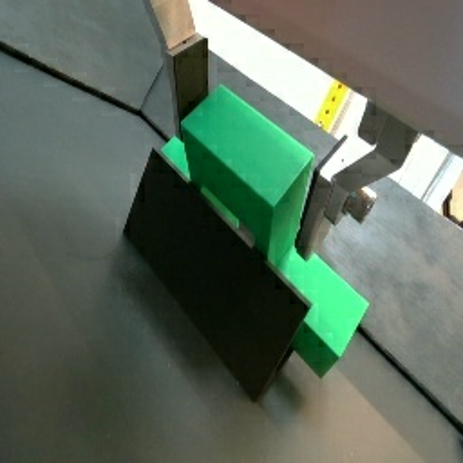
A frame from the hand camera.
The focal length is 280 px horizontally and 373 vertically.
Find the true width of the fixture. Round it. approx. 0.05 m
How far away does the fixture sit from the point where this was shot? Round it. approx. 0.16 m
